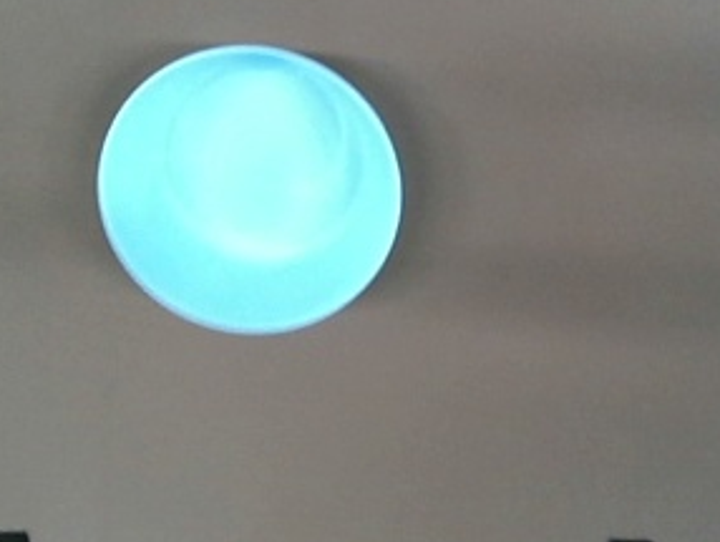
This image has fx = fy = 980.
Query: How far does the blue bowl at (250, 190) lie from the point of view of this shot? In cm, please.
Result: Approximately 42.8 centimetres.
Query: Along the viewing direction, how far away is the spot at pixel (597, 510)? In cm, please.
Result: Approximately 49.6 centimetres.
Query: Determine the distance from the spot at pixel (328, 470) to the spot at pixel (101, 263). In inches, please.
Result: Approximately 5.9 inches.
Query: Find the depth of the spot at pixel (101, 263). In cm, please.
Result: Approximately 44.8 centimetres.
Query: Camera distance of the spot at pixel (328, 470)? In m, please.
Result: Approximately 0.490 metres.
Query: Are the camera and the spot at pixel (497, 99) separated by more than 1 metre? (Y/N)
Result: N.
